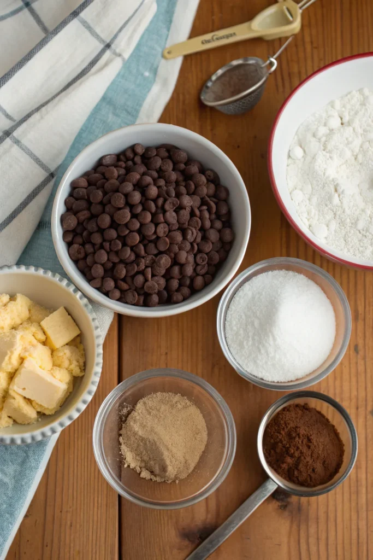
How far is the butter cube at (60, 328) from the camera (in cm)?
69.8
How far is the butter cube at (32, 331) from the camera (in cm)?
69.7
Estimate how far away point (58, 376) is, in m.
0.695
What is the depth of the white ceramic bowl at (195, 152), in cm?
72.5
